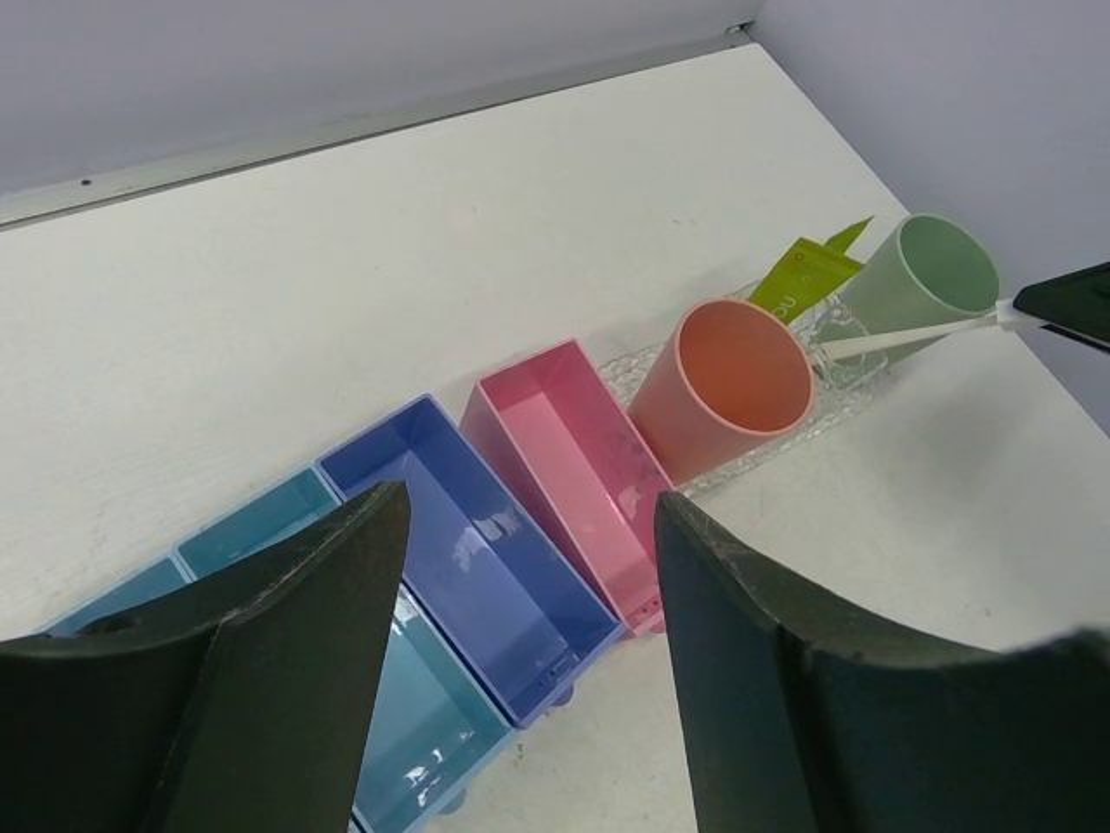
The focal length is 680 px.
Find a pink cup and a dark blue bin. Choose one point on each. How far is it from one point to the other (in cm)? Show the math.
Pink cup: pixel (731, 386), depth ≈ 43.7 cm
Dark blue bin: pixel (491, 580), depth ≈ 41.5 cm
Difference in the image plane ≈ 19.3 cm
Depth difference = 43.7 - 41.5 = 2.2 cm
Total distance = √(difference in the image plane² + depth difference²) = √(19.3² + 2.2²) = 19.4 cm
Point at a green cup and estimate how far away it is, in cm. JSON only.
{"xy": [939, 269], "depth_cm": 51.2}
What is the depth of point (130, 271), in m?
0.433
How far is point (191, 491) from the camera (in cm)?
38.9
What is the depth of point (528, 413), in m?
0.469
